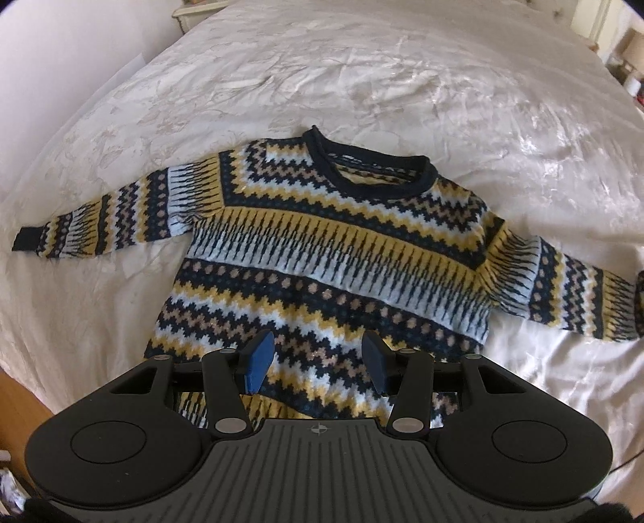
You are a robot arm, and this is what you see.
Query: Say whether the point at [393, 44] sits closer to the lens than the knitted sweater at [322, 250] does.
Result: No.
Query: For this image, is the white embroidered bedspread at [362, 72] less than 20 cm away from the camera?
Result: No.
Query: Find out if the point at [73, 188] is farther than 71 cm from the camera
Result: No.
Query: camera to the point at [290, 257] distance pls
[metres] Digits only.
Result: 0.346
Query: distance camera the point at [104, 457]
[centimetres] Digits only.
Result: 4.0
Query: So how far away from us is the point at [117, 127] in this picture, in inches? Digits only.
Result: 18.6
